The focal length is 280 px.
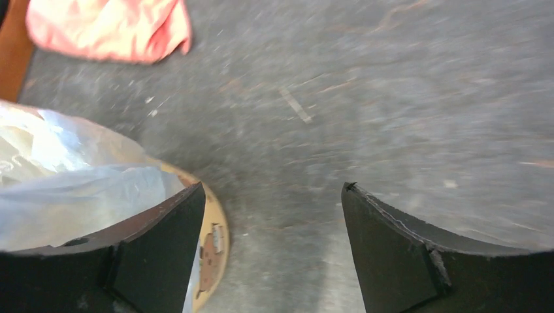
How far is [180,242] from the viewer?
0.111 m

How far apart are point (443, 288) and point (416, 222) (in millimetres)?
34

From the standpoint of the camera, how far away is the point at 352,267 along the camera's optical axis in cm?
36.1

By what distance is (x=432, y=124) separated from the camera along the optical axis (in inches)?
14.86

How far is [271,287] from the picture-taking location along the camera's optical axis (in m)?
0.370

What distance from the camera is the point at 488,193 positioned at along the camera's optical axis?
354 mm

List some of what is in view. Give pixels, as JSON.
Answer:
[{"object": "bag", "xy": [65, 186]}]

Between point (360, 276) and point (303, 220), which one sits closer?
point (360, 276)

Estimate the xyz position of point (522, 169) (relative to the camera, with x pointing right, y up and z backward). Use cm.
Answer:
(31.2, -1.5, -35.3)

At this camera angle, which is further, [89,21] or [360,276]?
[89,21]

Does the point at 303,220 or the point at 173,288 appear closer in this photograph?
the point at 173,288

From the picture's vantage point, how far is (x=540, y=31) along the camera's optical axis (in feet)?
1.244

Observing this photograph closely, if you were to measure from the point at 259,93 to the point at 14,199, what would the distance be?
31.9 cm

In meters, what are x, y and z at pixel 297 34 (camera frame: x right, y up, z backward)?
(0.033, 0.187, -0.427)

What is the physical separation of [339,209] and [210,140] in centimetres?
20.8

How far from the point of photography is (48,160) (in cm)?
17.1

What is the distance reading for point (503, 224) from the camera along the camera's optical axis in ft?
1.134

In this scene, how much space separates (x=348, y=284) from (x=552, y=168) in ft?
0.959
